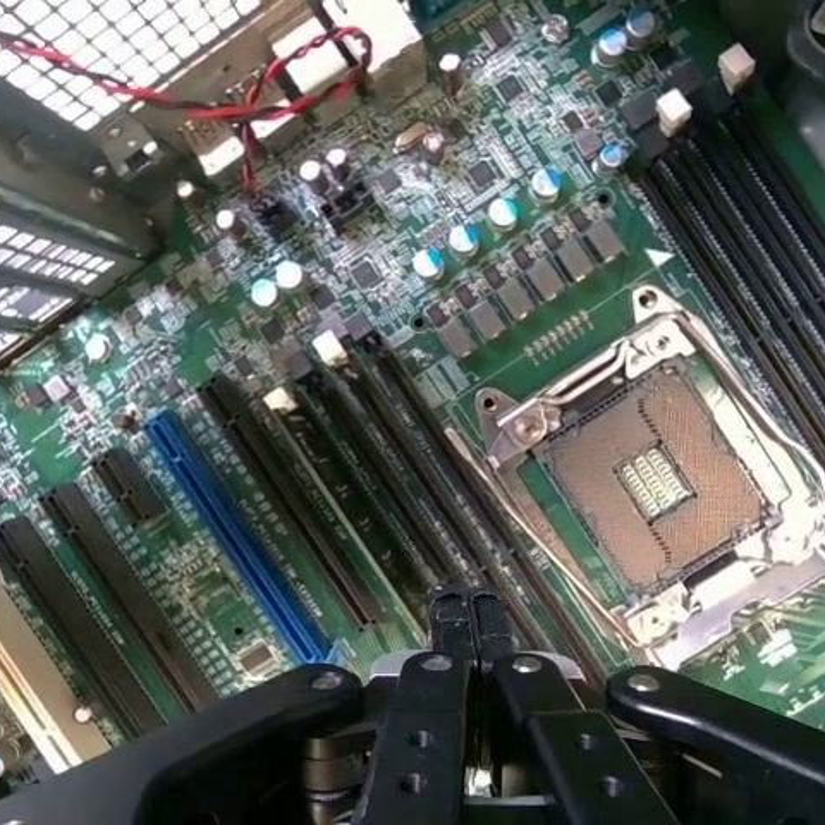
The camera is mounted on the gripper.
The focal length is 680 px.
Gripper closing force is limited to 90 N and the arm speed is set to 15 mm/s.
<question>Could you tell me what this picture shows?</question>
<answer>A black gripper is held over a green computer motherboard with an empty processor socket, rows of memory slots and several expansion slots.</answer>
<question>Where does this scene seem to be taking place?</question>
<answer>It looks like the inside of an open computer case with metal mesh panels.</answer>
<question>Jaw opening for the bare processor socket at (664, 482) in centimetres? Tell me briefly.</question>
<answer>Around 4.8 cm across.</answer>
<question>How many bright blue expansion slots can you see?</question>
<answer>There is one bright blue slot.</answer>
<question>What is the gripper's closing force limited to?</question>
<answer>90 N</answer>
